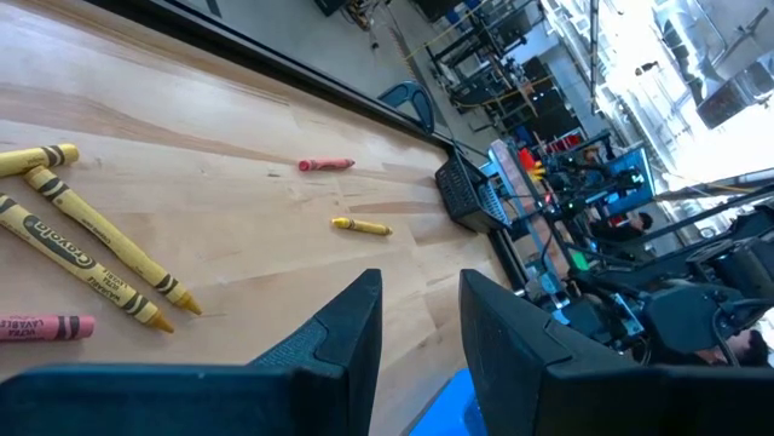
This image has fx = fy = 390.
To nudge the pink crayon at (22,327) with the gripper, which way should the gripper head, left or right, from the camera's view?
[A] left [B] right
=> A
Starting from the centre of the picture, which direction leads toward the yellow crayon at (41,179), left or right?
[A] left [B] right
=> A
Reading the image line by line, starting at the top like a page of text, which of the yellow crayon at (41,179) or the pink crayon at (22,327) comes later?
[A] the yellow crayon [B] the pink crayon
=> B
